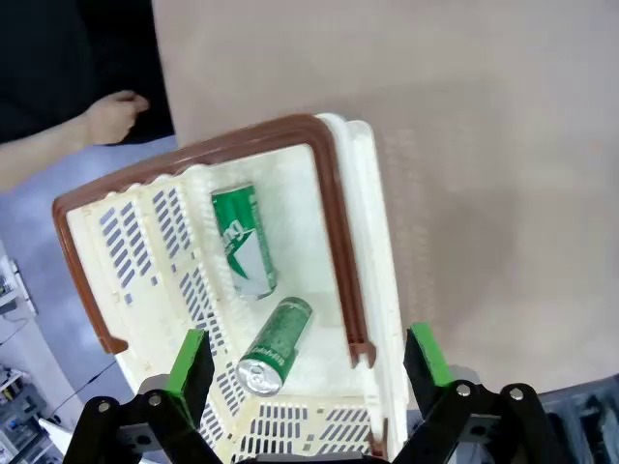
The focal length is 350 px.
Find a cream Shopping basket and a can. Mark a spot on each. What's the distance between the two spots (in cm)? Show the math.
Cream Shopping basket: pixel (142, 246), depth ≈ 35.0 cm
Can: pixel (263, 369), depth ≈ 32.9 cm
Offset in the image plane ≈ 18.1 cm
Depth offset = 35.0 - 32.9 = 2.1 cm
Straight-line distance = sqrt(offset in the image plane^2 + depth offset^2) = sqrt(18.1^2 + 2.1^2) = 18.2 cm
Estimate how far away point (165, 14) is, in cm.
36.6
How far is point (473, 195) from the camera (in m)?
0.347
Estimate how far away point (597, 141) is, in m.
0.284
